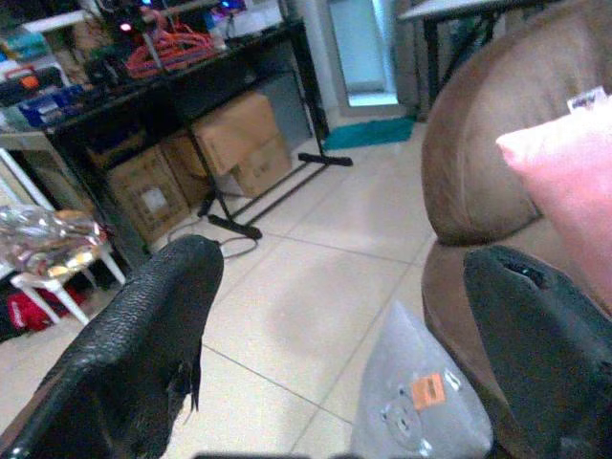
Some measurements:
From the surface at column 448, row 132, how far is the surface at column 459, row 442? approx. 474 millimeters
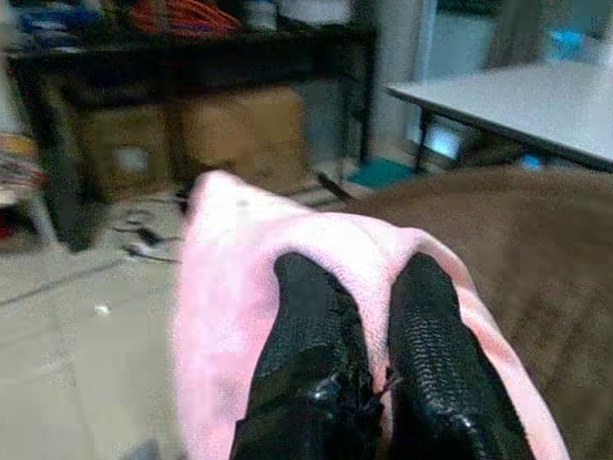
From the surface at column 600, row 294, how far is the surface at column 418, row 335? approx. 504 millimeters
